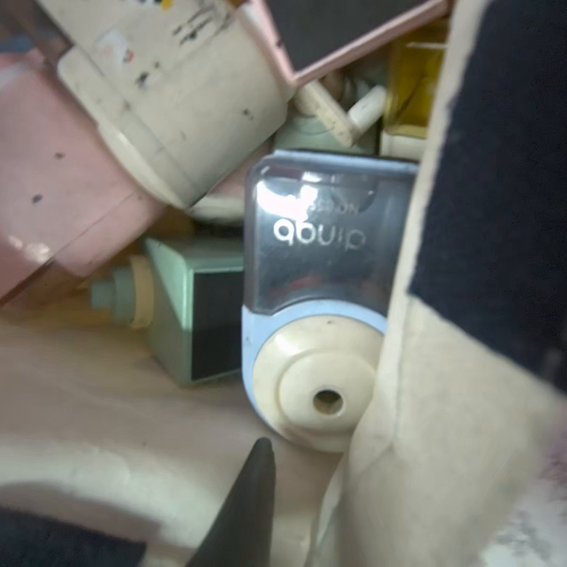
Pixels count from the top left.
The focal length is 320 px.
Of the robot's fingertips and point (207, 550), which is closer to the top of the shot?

The robot's fingertips are nearer the top of the shot than point (207, 550).

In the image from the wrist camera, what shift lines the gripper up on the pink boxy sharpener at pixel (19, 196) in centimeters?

Centering the claw on the pink boxy sharpener at pixel (19, 196) means moving it 11.4cm to the left and 5.9cm up.

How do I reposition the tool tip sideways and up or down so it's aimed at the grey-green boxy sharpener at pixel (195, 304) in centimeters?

Aligning the claw with the grey-green boxy sharpener at pixel (195, 304) in the gripper's frame takes 4.8cm to the left and 2.0cm up.

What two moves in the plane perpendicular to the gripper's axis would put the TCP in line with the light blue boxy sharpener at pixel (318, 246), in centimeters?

Aligning the claw with the light blue boxy sharpener at pixel (318, 246) in the gripper frame takes 0.2cm to the right and 5.3cm up.

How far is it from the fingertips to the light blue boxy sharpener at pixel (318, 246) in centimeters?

The Euclidean distance from the gripper fingertips to the light blue boxy sharpener at pixel (318, 246) is 6.0cm.

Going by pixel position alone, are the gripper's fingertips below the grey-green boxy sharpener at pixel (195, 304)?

Yes.

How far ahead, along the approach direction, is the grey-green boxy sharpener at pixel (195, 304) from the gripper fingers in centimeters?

In the pointing direction, the distance still to close between the jaws and the grey-green boxy sharpener at pixel (195, 304) is 5.0cm.

